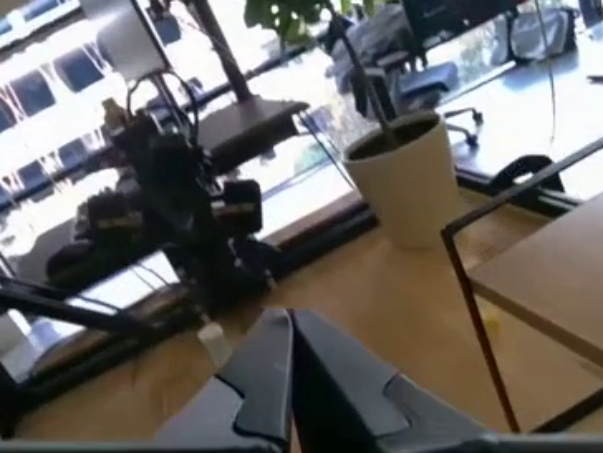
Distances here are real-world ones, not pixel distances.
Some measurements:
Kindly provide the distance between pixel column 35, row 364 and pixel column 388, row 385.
854 millimeters
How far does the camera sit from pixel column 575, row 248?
317 millimeters
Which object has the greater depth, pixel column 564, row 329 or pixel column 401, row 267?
pixel column 401, row 267
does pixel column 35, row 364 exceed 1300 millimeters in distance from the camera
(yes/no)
no
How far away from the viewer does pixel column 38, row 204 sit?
3475 millimeters
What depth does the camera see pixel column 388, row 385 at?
73 millimeters
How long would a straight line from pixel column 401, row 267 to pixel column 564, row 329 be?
408 millimeters
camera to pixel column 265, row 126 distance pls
1119 millimeters
